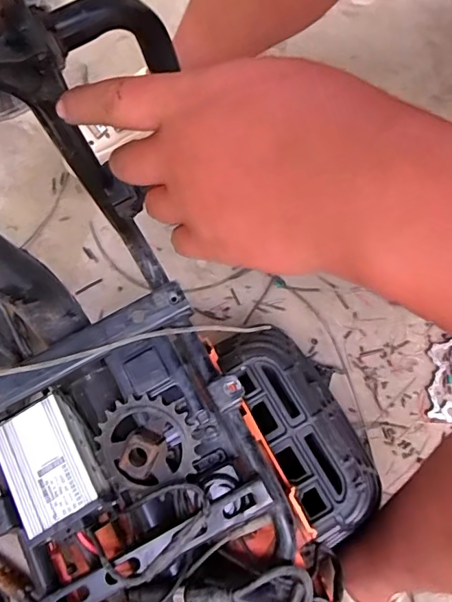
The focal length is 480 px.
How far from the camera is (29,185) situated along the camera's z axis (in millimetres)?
774

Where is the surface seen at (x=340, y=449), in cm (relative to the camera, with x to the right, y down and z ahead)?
(10.9, 14.2, 46.4)

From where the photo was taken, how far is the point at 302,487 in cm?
45.6

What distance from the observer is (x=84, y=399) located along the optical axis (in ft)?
1.44

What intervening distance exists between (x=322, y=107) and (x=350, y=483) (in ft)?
1.25

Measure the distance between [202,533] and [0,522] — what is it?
0.17 meters

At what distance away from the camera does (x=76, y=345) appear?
410 millimetres

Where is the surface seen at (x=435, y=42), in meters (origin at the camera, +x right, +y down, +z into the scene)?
(0.339, -0.418, 0.794)

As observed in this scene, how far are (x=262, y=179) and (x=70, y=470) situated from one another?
12.52 inches

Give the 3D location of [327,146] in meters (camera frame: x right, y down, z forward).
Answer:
(0.034, -0.051, 0.161)

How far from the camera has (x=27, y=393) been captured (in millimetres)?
412

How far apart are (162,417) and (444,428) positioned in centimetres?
43.8

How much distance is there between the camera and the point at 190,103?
19.1 centimetres

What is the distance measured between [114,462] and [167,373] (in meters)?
0.09

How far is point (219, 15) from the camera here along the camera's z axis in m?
0.50

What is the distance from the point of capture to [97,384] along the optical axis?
438 mm

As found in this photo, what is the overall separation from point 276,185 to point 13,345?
329 mm

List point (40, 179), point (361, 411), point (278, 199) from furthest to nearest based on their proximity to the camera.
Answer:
1. point (40, 179)
2. point (361, 411)
3. point (278, 199)

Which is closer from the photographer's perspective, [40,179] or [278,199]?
[278,199]

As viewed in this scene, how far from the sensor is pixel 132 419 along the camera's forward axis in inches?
15.99

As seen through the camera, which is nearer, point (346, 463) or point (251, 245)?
point (251, 245)

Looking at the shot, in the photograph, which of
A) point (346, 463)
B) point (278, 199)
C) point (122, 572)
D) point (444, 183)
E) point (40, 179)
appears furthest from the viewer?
point (40, 179)

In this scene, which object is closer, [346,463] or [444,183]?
[444,183]
